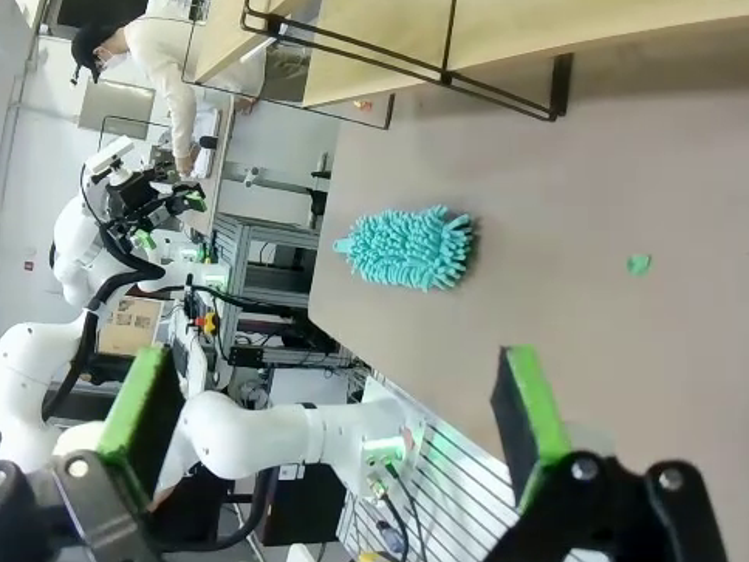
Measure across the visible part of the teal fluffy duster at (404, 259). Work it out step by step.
Physical span ≈ 10.7 cm
Endpoints: (401, 212), (407, 286)
Span in pixels = √((407 − 401)² + (286 − 212)²) = 74 px
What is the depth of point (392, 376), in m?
0.817
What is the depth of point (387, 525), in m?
0.958
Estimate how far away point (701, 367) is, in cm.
36.9
